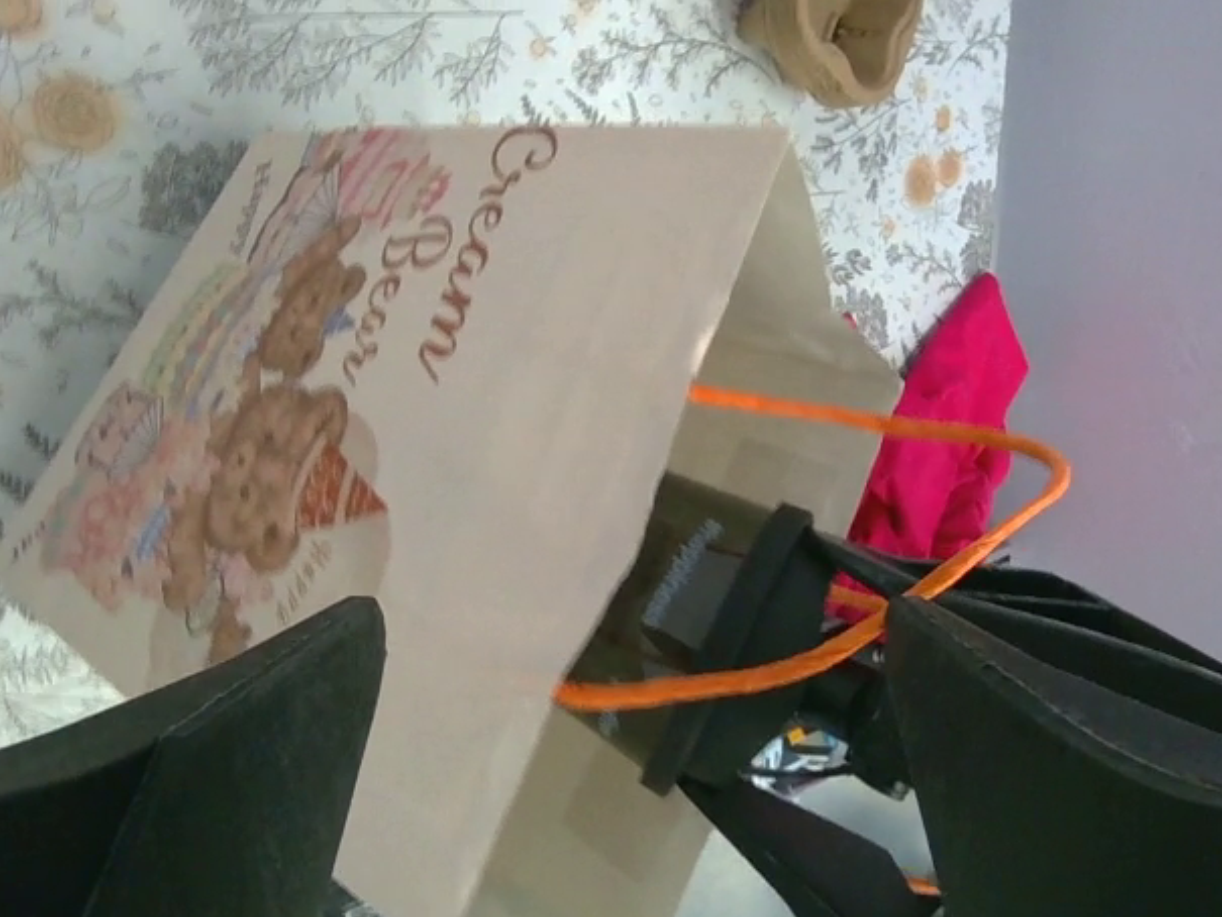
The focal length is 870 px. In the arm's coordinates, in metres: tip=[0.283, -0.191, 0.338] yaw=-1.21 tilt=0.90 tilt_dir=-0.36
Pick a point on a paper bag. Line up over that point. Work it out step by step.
Paper bag: pixel (386, 421)
Going straight down, the gripper lands at: (380, 488)
Gap right in the picture ≈ 0.008 m
Gap up in the picture ≈ 0.016 m
Picture right, in the arm's axes = (cos(yaw), sin(yaw)) = (cos(-1.21), sin(-1.21)) = (0.353, -0.936)
Picture up, in the arm's axes = (-sin(yaw), cos(yaw)) = (0.936, 0.353)
Move = gap right · picture right + gap up · picture up = 0.008 · (0.353, -0.936) + 0.016 · (0.936, 0.353) = (0.018, -0.002) m
New position = tip + move = (0.283, -0.191) + (0.018, -0.002) = (0.301, -0.193) m
Length of the move = √(0.018² + (-0.002)²) = 0.018 m
Already lined up (within 0.02 m)? 0.018 < 0.02, so yes
